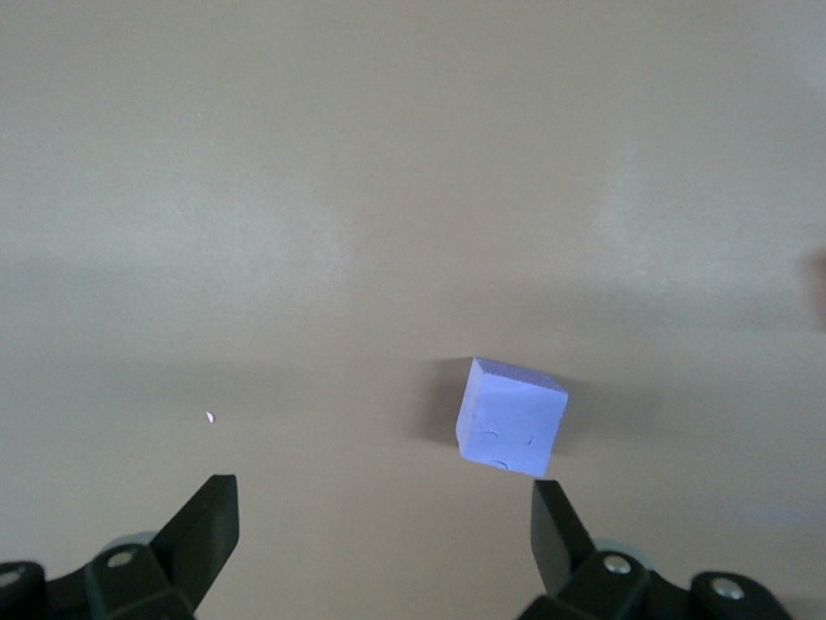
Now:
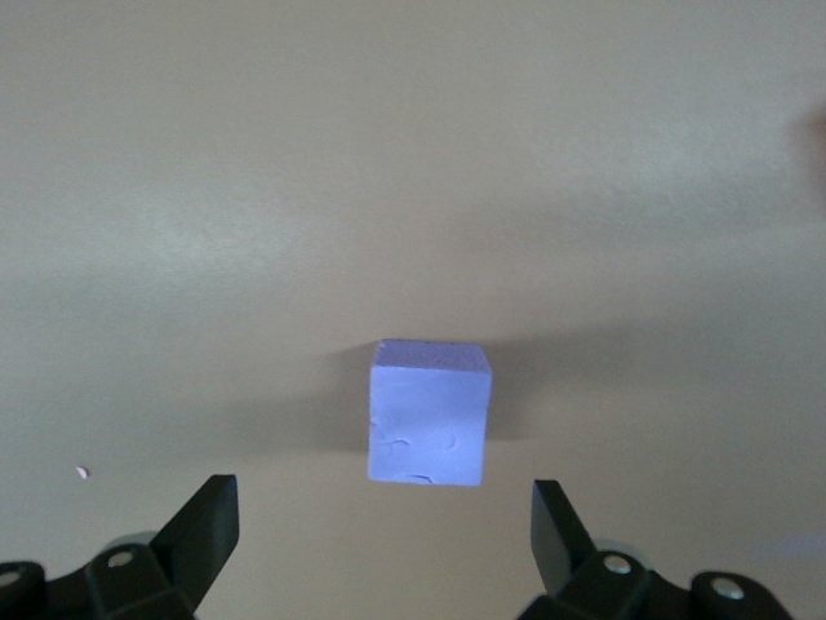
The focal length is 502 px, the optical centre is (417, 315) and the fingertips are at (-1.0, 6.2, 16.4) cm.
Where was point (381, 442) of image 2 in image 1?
[478, 430]
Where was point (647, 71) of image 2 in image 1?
[706, 200]
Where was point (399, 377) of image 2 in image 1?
[500, 384]
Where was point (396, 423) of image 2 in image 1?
[492, 418]
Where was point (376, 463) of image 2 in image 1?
[470, 446]
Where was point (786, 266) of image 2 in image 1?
[784, 360]
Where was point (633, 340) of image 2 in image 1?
[663, 394]
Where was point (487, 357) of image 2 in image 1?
[559, 384]
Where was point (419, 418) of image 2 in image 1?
[509, 417]
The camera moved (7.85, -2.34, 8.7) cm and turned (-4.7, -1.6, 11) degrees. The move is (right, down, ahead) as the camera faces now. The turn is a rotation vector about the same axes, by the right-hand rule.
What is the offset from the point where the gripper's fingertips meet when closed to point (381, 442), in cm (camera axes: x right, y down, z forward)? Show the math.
Same point in image 1: (478, 430)
Lens distortion: small
Without the rotation = (478, 430) rotated by (4.7, 1.6, -11) degrees = (508, 373)
Disparity in x = 508 - 381 = 127 px
Pixels from centre = 508 - 417 = 91 px
Depth = (focal length * move right - pixels from centre * move ahead) / disparity = (502 * 7.85 - 91 * 8.7) / 127 = (3940.7 - 791.7) / 127 = 3149 / 127 = 24.8 cm
Right of the camera = (x - centre x) * depth / focal length = (381 - 417) * 24.8 / 502 = -1.8 cm
Down from the camera = (y - centre y) * depth / focal length = (442 - 315) * 24.8 / 502 = 6.3 cm
From the fingertips = (right, down, depth) - fingertips = (-1.8, 6.3, 24.8) - (-1.0, 6.2, 16.4) = (-0.8, 0.1, 8.4) cm
Would closing now pinch that exact spot? no
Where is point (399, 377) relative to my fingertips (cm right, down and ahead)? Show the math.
Same point in image 1: (500, 384)
Lens distortion: small
Without the rotation = (500, 384) rotated by (4.7, 1.6, -11) degrees = (522, 325)
Disparity in x = 522 - 399 = 123 px
Pixels from centre = 522 - 417 = 105 px
Depth = (focal length * move right - pixels from centre * move ahead) / disparity = (502 * 7.85 - 105 * 8.7) / 123 = (3940.7 - 913.5) / 123 = 3027.2 / 123 = 24.6 cm
Right of the camera = (x - centre x) * depth / focal length = (399 - 417) * 24.6 / 502 = -0.9 cm
Down from the camera = (y - centre y) * depth / focal length = (377 - 315) * 24.6 / 502 = 3.0 cm
From the fingertips = (right, down, depth) - fingertips = (-0.9, 3.0, 24.6) - (-1.0, 6.2, 16.4) = (0.1, -3.2, 8.2) cm
Would closing now pinch that exact spot? no
